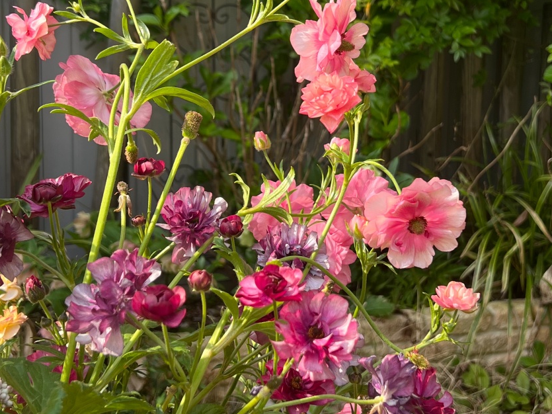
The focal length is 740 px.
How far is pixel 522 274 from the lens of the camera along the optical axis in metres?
2.02

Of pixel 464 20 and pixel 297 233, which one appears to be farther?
pixel 464 20

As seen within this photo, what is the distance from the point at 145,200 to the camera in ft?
8.23

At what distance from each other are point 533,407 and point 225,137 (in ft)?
3.80

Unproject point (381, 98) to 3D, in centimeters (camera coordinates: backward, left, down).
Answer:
(-219, -31, -32)

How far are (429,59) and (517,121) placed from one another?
14.8 inches

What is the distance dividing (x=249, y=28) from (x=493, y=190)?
1835 millimetres

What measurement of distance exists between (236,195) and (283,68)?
494 mm

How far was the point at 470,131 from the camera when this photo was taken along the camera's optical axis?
2.70 meters

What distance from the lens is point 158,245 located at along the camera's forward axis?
6.54 ft

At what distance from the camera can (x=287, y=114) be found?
8.40 feet

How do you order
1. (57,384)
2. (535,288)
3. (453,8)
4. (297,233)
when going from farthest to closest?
(453,8)
(535,288)
(297,233)
(57,384)

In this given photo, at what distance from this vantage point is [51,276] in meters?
1.91

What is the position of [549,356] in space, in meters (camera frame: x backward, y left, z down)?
(-1.97, -0.73, 0.40)

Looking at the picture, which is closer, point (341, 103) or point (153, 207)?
point (341, 103)

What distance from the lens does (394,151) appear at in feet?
8.98

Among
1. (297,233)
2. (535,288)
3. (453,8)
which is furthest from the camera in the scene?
(453,8)

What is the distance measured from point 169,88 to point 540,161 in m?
1.82

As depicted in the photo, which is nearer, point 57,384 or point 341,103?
point 57,384

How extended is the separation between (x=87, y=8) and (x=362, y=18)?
84cm

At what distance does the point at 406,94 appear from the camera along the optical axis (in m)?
2.74

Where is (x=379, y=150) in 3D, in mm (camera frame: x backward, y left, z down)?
(-1969, -275, -150)

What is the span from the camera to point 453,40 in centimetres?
231
